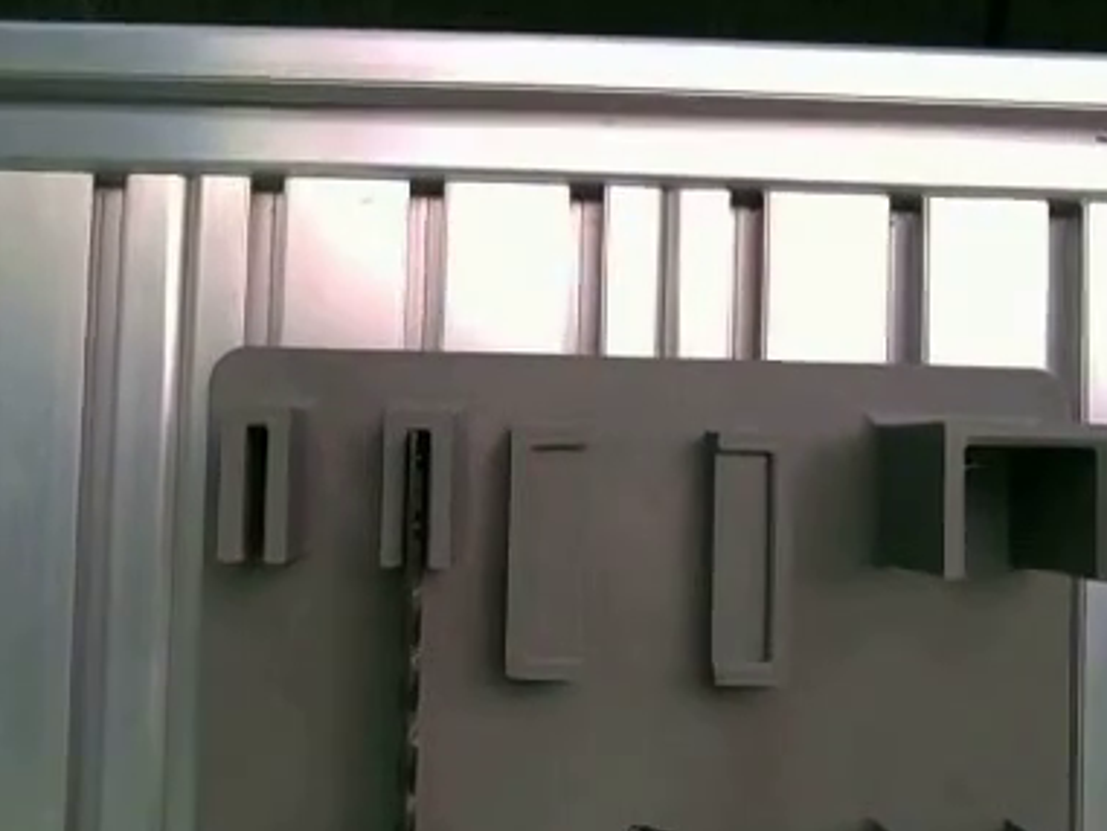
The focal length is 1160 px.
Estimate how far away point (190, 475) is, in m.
0.284
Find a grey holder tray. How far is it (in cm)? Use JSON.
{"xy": [751, 608], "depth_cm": 26.6}
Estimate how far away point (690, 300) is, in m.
0.286
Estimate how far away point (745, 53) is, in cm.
28.6
